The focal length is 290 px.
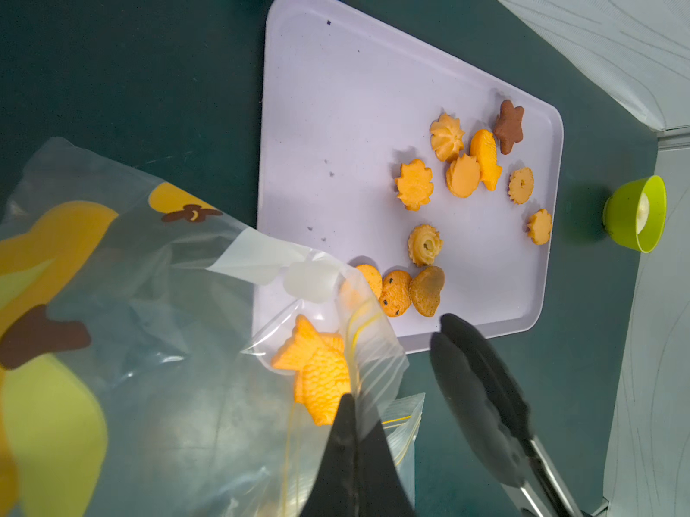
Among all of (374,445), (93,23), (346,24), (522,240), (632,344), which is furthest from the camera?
(632,344)

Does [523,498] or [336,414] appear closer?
[336,414]

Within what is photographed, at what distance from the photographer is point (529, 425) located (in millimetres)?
176

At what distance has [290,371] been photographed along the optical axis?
9.06 inches

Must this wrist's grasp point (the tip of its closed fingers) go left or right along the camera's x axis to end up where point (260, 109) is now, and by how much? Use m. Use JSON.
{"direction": "left", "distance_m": 0.064}

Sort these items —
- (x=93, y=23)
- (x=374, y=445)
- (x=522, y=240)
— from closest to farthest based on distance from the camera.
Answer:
(x=374, y=445)
(x=93, y=23)
(x=522, y=240)

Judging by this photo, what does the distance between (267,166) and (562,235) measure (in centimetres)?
42.6

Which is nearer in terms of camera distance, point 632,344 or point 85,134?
point 85,134

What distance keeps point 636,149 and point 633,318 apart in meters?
0.32

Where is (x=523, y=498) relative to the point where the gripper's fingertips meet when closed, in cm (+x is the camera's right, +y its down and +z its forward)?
(10.6, 9.0, 8.2)

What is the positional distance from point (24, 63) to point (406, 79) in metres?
0.25

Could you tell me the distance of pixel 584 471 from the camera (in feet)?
1.77

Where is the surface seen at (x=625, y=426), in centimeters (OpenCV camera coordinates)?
(58.3, 32.7, 59.3)

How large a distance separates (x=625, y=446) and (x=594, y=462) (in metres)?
0.10

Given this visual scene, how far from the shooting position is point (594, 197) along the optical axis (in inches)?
17.45

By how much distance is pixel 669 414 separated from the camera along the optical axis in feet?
1.78

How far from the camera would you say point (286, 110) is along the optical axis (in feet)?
0.70

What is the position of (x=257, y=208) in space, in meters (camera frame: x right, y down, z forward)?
(-0.064, -0.035, 0.216)

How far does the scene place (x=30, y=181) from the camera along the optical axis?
0.524 ft

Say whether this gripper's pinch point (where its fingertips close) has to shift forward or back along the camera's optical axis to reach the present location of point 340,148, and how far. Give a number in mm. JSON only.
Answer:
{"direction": "forward", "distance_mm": 141}

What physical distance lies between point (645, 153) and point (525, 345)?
1.457ft

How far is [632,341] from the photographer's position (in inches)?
23.20

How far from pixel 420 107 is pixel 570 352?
447mm

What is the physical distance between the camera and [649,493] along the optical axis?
22.18 inches

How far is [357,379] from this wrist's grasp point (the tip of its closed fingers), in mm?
11

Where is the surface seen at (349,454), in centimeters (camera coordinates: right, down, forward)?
(0.1, 4.4, 7.1)

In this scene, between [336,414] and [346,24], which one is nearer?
[336,414]
